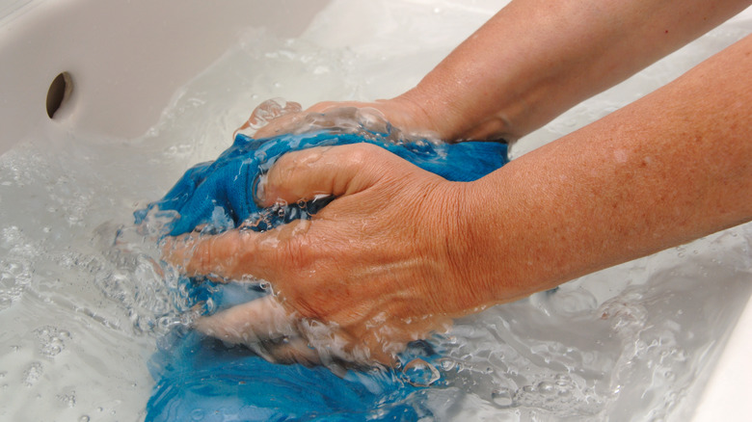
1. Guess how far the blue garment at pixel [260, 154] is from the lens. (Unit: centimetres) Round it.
44
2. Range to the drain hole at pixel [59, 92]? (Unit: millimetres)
547
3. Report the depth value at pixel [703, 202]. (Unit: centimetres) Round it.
35
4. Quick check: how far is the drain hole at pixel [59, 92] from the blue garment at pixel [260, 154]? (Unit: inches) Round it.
8
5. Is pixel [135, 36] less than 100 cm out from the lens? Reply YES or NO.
YES
